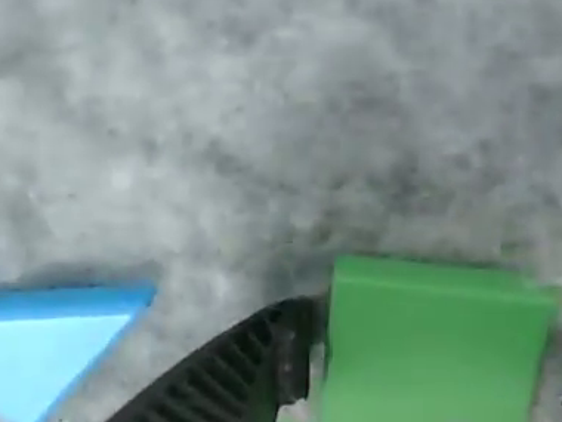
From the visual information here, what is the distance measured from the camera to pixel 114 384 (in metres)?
0.128

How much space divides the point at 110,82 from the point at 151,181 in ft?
0.055

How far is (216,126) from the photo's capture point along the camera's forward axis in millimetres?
106

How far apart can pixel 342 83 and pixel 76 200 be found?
0.158 feet

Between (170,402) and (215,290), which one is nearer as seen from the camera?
(170,402)

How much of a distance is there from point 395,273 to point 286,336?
2.0 cm

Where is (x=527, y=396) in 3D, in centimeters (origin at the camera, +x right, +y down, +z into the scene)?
(4.2, 3.2, 11.1)

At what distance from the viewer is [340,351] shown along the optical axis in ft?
0.357

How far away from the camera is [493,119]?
10.0 cm

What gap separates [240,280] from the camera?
0.381ft

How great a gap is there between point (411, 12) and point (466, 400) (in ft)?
0.213

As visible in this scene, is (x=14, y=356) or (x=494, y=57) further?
(x=14, y=356)

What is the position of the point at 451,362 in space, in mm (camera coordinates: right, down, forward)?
(29, 25, 109)

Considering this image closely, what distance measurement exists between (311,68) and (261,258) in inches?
1.31

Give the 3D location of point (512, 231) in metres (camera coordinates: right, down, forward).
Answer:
(0.038, 0.003, 0.106)

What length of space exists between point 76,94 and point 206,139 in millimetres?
21

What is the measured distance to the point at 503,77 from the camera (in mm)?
97

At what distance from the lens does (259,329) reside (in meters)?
0.110

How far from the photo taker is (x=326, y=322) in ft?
0.379

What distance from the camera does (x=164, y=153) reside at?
109mm
